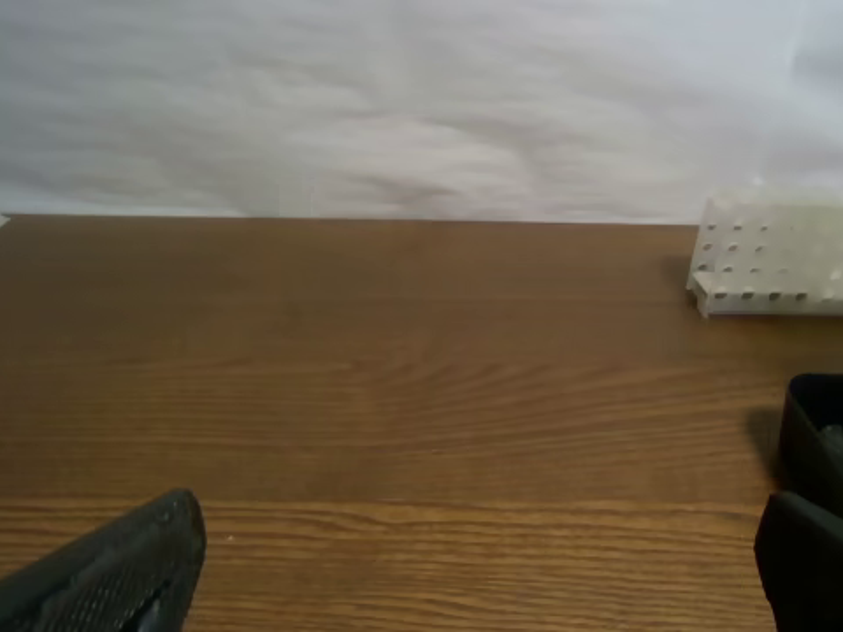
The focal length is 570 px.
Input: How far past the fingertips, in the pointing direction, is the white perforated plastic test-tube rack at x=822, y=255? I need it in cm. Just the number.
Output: 36.3
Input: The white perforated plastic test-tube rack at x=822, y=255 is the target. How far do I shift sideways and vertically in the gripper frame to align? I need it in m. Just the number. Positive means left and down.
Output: (-0.248, 0.080)
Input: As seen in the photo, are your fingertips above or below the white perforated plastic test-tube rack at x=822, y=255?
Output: below
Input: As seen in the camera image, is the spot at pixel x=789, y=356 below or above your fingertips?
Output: above
